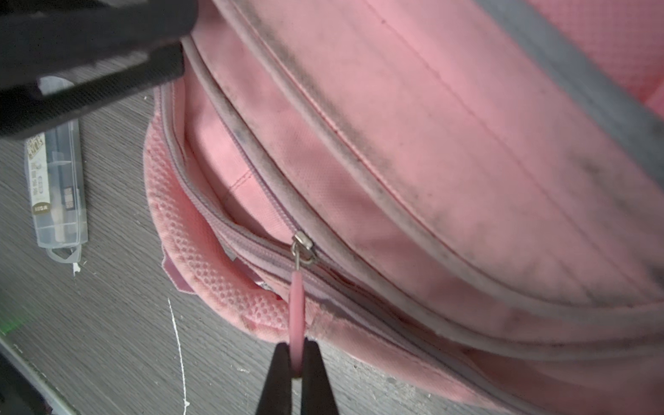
From the camera's viewpoint, the closer of pixel [519, 265] and pixel [163, 358] is pixel [519, 265].
The depth at pixel [116, 396] is 21 centimetres.
The picture puts pixel [348, 96] at a depth of 9 centimetres.
The distance between the lens and pixel [174, 130] is 11 centimetres.
The estimated depth of pixel [489, 188] from the camera is 9 centimetres.
The distance from the camera to pixel [350, 175] is 10 centimetres.
